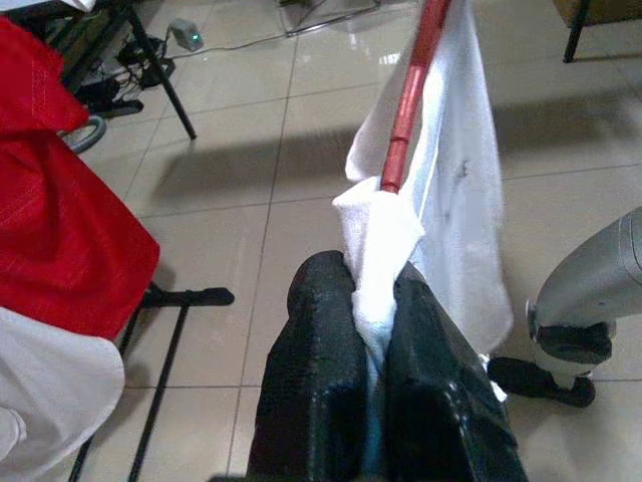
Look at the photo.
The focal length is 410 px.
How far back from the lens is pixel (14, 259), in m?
Around 0.686 m.

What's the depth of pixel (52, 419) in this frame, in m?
It's about 0.688 m away.

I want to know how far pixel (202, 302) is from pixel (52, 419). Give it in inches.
Best guess: 16.3 in.

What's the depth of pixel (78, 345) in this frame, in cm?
66.9 cm or so.

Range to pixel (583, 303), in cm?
Its depth is about 47.0 cm.

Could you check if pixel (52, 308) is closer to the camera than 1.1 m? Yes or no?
yes

